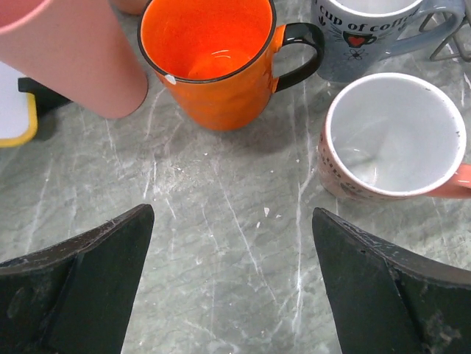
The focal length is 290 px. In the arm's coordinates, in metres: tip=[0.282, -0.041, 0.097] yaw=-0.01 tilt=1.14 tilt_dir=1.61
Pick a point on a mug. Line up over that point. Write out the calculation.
Mug: pixel (210, 49)
Going straight down, the gripper lands at: (249, 230)
Offset right in the image ≈ -0.031 m
Offset up in the image ≈ 0.152 m
Image right, in the arm's axes = (cos(yaw), sin(yaw)) = (cos(-0.01), sin(-0.01)) = (1.000, -0.010)
Image up, in the arm's axes = (-sin(yaw), cos(yaw)) = (0.010, 1.000)
Move = offset right × image right + offset up × image up = -0.031 × (1.000, -0.010) + 0.152 × (0.010, 1.000) = (-0.029, 0.152) m
Target = tip + move = (0.282, -0.041) + (-0.029, 0.152) = (0.253, 0.111) m
Distance to move = √((-0.029)² + 0.152²) = 0.155 m
Lined up before the move (within 0.02 m)? 0.155 ≥ 0.02, so no
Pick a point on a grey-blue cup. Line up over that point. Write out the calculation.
Grey-blue cup: pixel (360, 38)
Going straight down, the gripper lands at: (249, 230)
Offset right in the image ≈ 0.079 m
Offset up in the image ≈ 0.115 m
Image right, in the arm's axes = (cos(yaw), sin(yaw)) = (cos(-0.01), sin(-0.01)) = (1.000, -0.010)
Image up, in the arm's axes = (-sin(yaw), cos(yaw)) = (0.010, 1.000)
Move = offset right × image right + offset up × image up = 0.079 × (1.000, -0.010) + 0.115 × (0.010, 1.000) = (0.080, 0.114) m
Target = tip + move = (0.282, -0.041) + (0.080, 0.114) = (0.362, 0.073) m
Distance to move = √(0.080² + 0.114²) = 0.139 m
Lined up before the move (within 0.02 m)? 0.139 ≥ 0.02, so no
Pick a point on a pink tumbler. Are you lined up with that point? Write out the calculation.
Pink tumbler: pixel (69, 44)
Going straight down, the gripper lands at: (249, 230)
Offset right in the image ≈ -0.099 m
Offset up in the image ≈ 0.101 m
Image right, in the arm's axes = (cos(yaw), sin(yaw)) = (cos(-0.01), sin(-0.01)) = (1.000, -0.010)
Image up, in the arm's axes = (-sin(yaw), cos(yaw)) = (0.010, 1.000)
Move = offset right × image right + offset up × image up = -0.099 × (1.000, -0.010) + 0.101 × (0.010, 1.000) = (-0.098, 0.102) m
Target = tip + move = (0.282, -0.041) + (-0.098, 0.102) = (0.184, 0.061) m
Distance to move = √((-0.098)² + 0.102²) = 0.141 m
Lined up (within 0.02 m)? 0.141 ≥ 0.02, so no
